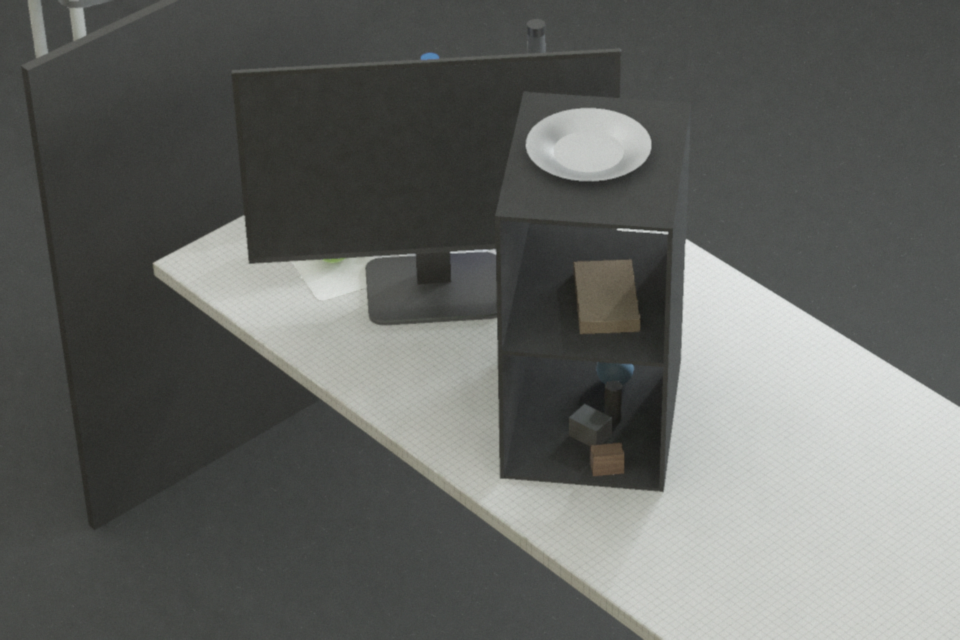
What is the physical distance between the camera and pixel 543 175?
12.525 ft

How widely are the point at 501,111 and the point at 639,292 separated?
1.299 feet

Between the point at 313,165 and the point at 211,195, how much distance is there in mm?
747

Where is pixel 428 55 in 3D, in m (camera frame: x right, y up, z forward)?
(-0.086, 0.440, 4.522)

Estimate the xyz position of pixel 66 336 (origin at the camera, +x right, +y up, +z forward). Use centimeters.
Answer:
(-73.8, -2.9, 485.0)

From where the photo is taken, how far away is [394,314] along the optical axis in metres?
4.342

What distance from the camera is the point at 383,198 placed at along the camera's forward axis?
4.276 m

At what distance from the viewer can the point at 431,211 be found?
429.9 cm

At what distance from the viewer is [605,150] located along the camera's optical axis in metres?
3.855

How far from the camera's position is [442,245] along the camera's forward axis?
14.248 ft

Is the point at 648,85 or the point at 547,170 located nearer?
the point at 547,170

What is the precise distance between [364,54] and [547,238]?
2.383m

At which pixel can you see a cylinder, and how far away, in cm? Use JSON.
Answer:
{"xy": [613, 401], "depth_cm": 410.1}

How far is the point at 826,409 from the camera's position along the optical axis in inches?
163.86

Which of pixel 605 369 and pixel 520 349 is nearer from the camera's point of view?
pixel 520 349

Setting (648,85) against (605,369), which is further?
(648,85)

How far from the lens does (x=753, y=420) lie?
13.599 feet

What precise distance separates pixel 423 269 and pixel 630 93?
197.2 cm

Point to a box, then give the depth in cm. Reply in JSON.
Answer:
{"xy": [606, 297], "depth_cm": 395.2}
